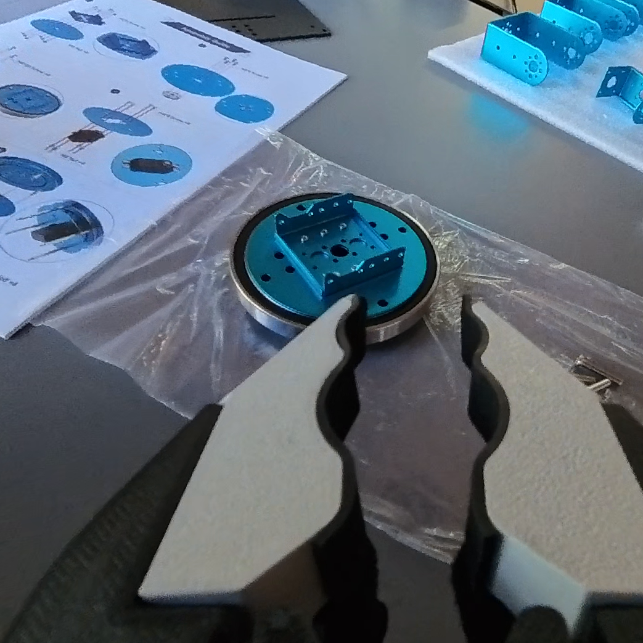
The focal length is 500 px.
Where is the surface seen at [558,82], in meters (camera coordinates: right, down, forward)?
(0.195, -0.193, 0.386)

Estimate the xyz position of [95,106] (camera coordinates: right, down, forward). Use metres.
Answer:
(-0.127, -0.126, 0.339)

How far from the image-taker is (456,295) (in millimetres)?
238

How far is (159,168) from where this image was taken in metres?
0.301

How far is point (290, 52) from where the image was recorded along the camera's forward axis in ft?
1.336

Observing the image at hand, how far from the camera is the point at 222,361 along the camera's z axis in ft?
0.700

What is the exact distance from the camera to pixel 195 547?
2.80 inches

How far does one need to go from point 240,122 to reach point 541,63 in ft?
0.754

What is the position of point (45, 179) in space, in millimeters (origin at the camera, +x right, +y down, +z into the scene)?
(-134, -70, 292)

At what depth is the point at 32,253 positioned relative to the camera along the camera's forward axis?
25.6 cm

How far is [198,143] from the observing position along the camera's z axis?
319mm

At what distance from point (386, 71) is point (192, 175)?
0.192 meters

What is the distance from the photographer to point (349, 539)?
0.233ft

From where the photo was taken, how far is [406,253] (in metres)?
0.233
